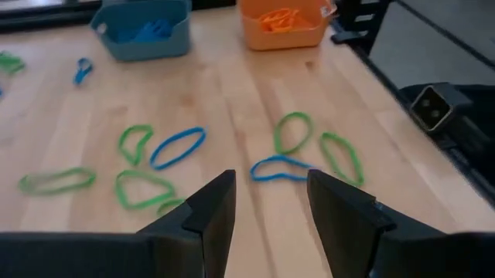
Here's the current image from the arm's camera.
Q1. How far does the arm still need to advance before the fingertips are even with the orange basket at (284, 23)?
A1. 37.3 centimeters

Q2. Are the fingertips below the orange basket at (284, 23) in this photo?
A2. yes

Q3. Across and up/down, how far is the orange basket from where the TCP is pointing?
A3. 4.8 centimeters right and 10.0 centimeters up

